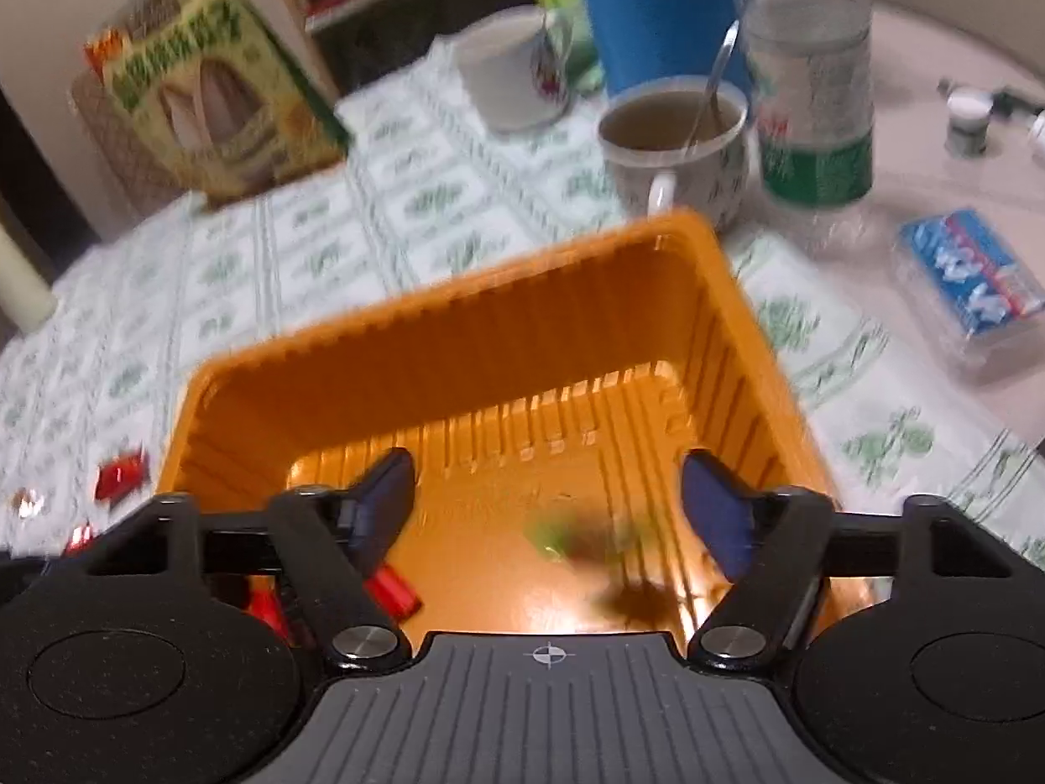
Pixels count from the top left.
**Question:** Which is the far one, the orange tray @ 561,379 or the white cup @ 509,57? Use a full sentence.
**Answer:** From the camera's viewpoint, the farther of the orange tray @ 561,379 and the white cup @ 509,57 is the white cup.

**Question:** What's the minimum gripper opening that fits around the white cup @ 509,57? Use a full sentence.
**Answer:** The white cup @ 509,57 is roughly 8.4 cm across.

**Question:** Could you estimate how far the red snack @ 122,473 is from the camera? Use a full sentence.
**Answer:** From the viewpoint of this photo, the red snack @ 122,473 is 34.0 cm away.

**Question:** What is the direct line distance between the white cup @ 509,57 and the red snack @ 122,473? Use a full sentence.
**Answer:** As the crow flies, the white cup @ 509,57 to the red snack @ 122,473 is 41.3 cm.

